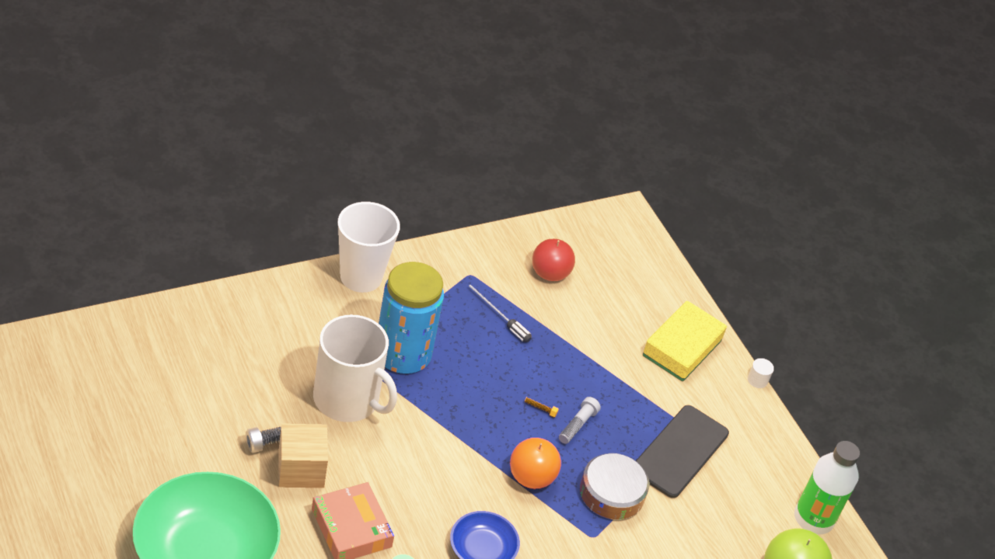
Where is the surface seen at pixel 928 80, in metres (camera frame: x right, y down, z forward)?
(1.070, -0.495, 4.239)

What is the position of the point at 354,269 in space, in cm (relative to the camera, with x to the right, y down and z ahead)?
(-19.4, -1.3, 231.9)

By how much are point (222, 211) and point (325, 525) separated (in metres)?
1.59

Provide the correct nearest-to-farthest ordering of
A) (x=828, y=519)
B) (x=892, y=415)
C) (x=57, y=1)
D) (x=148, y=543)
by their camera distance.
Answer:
1. (x=148, y=543)
2. (x=828, y=519)
3. (x=892, y=415)
4. (x=57, y=1)

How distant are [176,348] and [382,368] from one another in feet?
0.94

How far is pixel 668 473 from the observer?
7.261ft

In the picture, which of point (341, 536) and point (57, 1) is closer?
point (341, 536)

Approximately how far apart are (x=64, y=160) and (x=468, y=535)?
71.00 inches

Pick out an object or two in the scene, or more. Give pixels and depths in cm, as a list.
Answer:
- box [352, 522]: 206.2 cm
- mug [349, 382]: 214.1 cm

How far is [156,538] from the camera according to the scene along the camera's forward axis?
79.58 inches

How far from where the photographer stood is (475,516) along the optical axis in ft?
6.93

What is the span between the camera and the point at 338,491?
2.09m

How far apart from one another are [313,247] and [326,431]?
4.719 ft

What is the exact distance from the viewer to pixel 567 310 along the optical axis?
94.27 inches

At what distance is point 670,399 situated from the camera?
2.31 metres

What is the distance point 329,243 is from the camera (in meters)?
3.53

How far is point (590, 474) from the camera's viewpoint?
7.078 feet

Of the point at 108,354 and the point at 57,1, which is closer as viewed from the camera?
the point at 108,354
